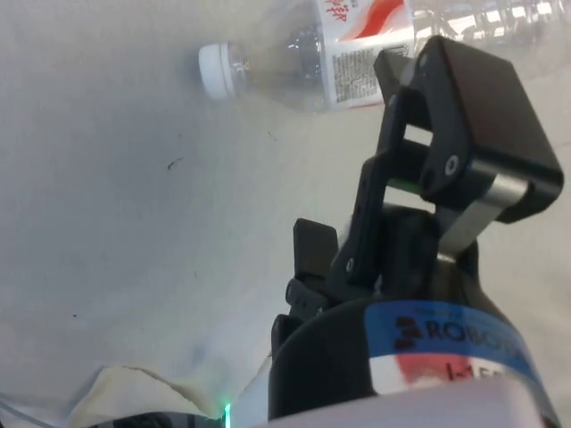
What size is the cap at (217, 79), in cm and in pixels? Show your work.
True size ≈ 3.2 cm
Edges: (212, 44), (220, 99)
Size in pixels = √((220 - 212)² + (99 - 44)²) = 56 px
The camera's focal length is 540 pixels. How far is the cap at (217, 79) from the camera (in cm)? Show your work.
Depth = focal length · true size / size in pixels = 540 · 3.2 / 56 = 30.9 cm
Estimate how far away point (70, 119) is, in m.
0.388
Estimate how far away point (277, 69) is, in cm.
37.0
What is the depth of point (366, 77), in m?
0.313
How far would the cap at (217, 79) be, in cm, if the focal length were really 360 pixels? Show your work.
Depth = focal length · true size / size in pixels = 360 · 3.2 / 56 = 20.6 cm
